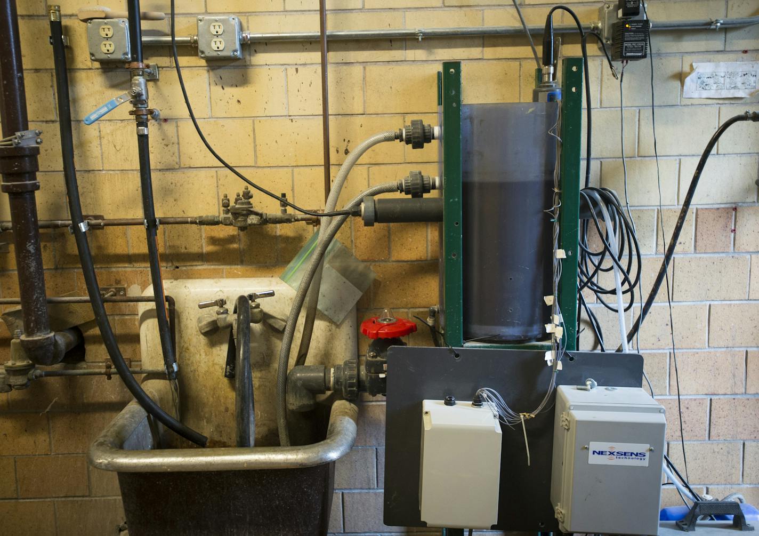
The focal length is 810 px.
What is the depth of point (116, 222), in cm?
205.7
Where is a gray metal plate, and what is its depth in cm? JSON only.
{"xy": [516, 392], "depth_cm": 174.2}
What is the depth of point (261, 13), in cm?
205.2
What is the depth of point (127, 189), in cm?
212.2
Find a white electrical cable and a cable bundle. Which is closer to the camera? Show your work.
White electrical cable: at (616, 272), depth ≈ 187.3 cm
Cable bundle: at (608, 256), depth ≈ 213.7 cm
Comparison: 187.3 < 213.7
Closer to the camera: white electrical cable
